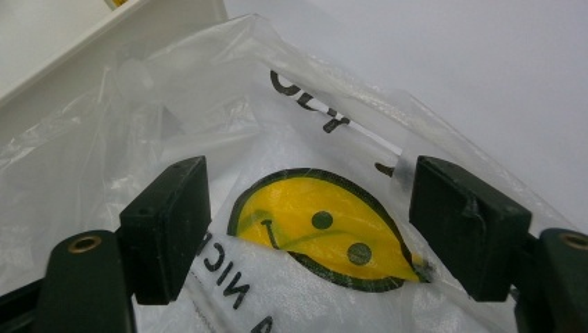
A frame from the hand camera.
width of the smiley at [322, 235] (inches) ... 2.1
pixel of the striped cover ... can't see any striped cover
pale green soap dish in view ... no
